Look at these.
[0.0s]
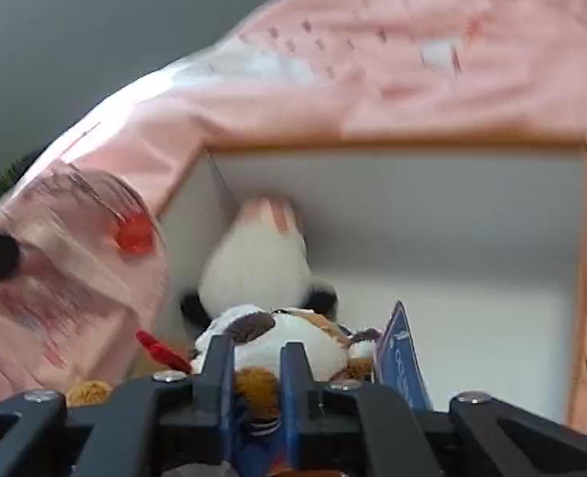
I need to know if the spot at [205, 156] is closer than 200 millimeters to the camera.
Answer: no
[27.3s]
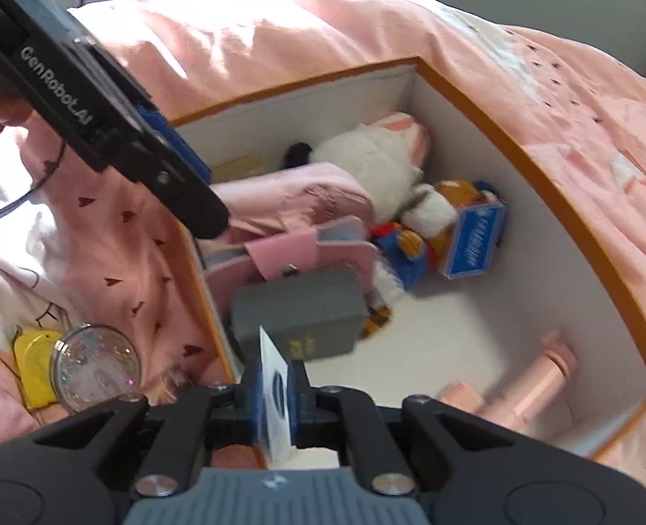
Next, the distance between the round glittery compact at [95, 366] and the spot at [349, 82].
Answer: 282 millimeters
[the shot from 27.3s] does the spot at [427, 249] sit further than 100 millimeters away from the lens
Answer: yes
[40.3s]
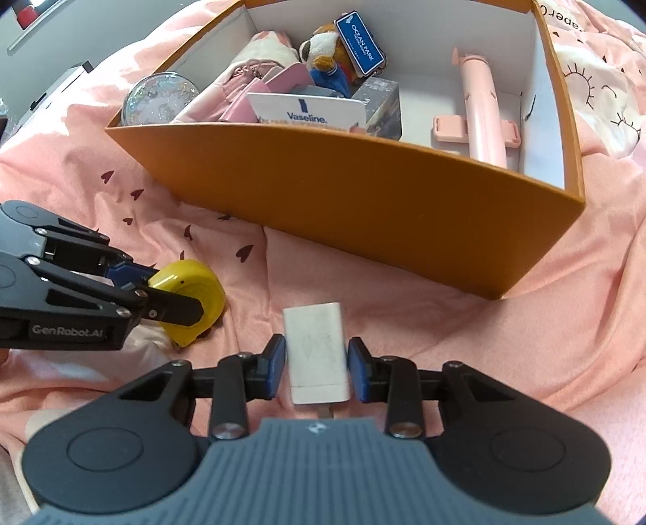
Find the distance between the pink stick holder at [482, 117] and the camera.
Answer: 177 millimeters
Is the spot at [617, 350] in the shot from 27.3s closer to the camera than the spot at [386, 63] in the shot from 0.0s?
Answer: yes
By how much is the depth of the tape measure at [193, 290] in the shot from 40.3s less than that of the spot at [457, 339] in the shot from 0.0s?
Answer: 222 millimeters
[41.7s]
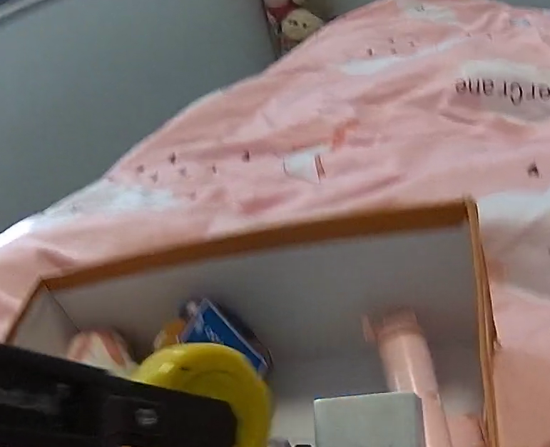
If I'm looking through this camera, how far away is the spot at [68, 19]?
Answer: 1557 millimeters
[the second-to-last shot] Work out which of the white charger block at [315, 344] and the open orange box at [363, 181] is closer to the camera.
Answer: the open orange box
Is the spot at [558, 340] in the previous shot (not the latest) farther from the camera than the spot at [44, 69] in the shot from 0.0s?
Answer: no
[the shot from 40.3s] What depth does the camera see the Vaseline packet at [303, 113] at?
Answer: 124 millimeters
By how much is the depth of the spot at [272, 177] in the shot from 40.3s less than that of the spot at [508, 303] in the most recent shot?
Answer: 190 millimeters
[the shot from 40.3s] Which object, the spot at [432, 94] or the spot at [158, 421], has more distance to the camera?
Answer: the spot at [432, 94]
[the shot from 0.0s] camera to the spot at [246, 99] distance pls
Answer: 562 millimeters
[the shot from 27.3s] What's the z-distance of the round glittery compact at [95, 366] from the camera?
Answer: 241 millimeters
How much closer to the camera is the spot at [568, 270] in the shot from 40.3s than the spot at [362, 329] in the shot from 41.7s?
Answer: 185 millimeters
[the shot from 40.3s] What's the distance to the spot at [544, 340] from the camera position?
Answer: 124 millimeters
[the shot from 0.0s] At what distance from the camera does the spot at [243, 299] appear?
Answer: 422 millimeters
